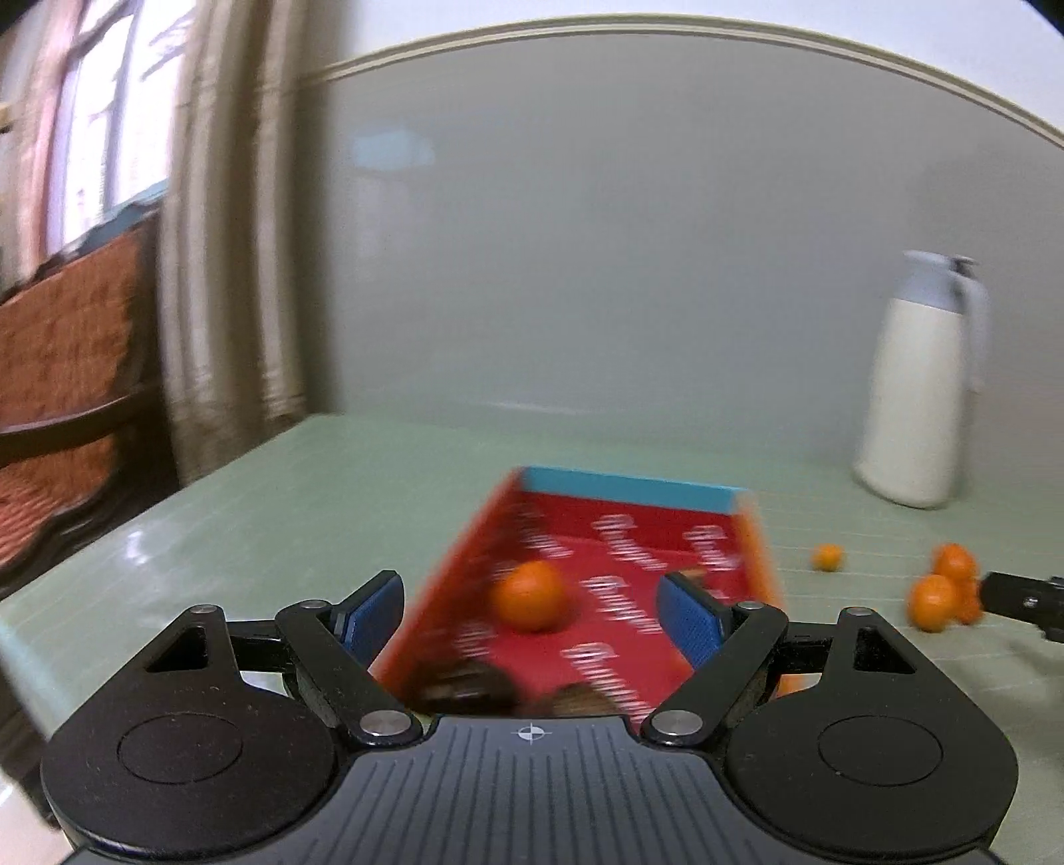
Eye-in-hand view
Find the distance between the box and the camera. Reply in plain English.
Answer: Close to 36.9 cm.
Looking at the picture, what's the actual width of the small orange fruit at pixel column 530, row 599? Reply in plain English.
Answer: 4.4 cm wide.
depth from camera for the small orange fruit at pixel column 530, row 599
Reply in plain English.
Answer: Estimated at 27.1 cm.
